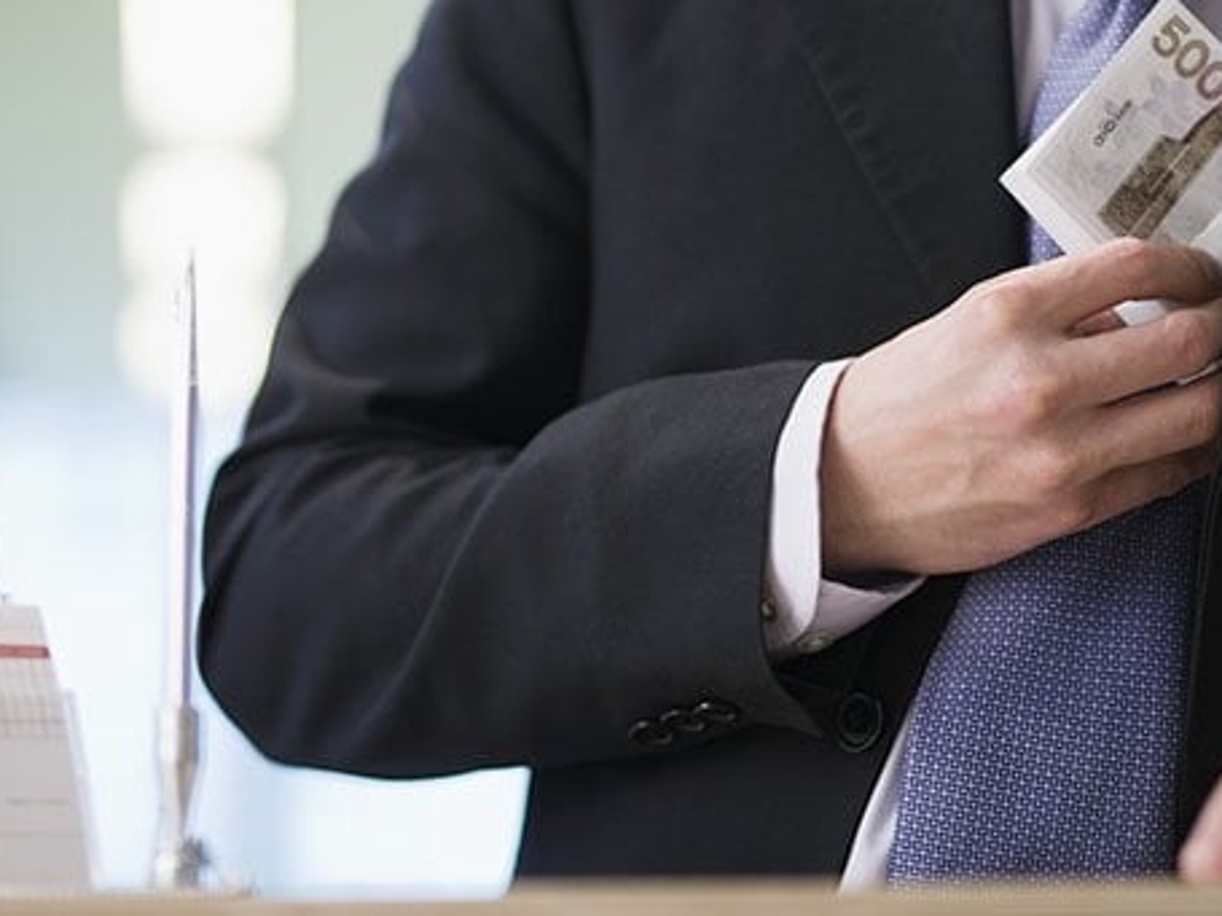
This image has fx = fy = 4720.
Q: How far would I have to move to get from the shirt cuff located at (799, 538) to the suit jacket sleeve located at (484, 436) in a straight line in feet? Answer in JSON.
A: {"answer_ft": 0.7}
